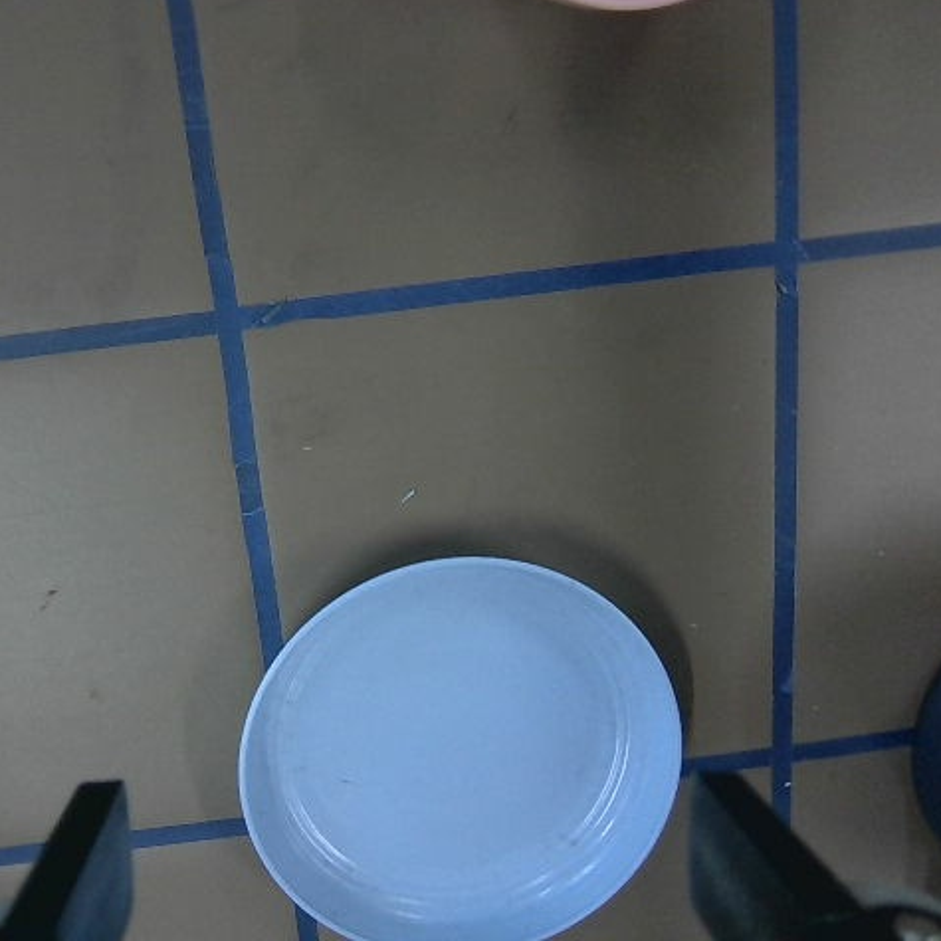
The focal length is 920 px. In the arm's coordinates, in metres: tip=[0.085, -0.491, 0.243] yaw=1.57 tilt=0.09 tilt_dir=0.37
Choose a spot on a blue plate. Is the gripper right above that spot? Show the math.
Blue plate: at (462, 741)
Going straight down, the gripper lands at: (344, 495)
Gap right in the image ≈ 0.055 m
Gap up in the image ≈ -0.122 m
Image right, in the arm's axes = (cos(yaw), sin(yaw)) = (cos(1.57), sin(1.57)) = (0.001, 1.000)
Image up, in the arm's axes = (-sin(yaw), cos(yaw)) = (-1.000, 0.001)
Move = gap right × image right + gap up × image up = 0.055 × (0.001, 1.000) + (-0.122) × (-1.000, 0.001) = (0.122, 0.055) m
Goal = tip + move = (0.085, -0.491) + (0.122, 0.055) = (0.207, -0.436) m
Length of the move = √(0.122² + 0.055²) = 0.134 m
Lined up (within 0.02 m)? 0.134 ≥ 0.02, so no
